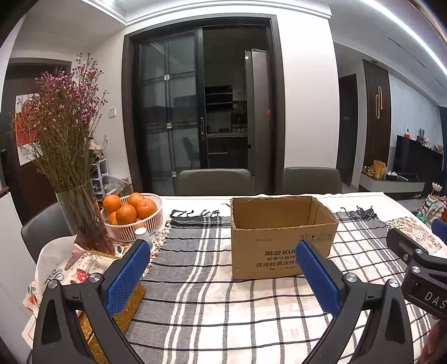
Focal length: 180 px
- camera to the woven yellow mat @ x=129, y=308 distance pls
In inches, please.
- 9.9 inches, roughly.
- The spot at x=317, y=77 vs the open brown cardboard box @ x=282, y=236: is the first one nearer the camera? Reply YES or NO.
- NO
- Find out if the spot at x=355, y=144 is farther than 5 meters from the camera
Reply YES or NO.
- NO
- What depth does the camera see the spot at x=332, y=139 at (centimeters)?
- Looks like 146.7 centimeters.
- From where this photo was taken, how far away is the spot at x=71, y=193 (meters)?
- 0.307 meters, roughly.
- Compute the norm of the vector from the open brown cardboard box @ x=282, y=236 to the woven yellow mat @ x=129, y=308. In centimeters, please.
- Roughly 34.5 centimeters in a straight line.
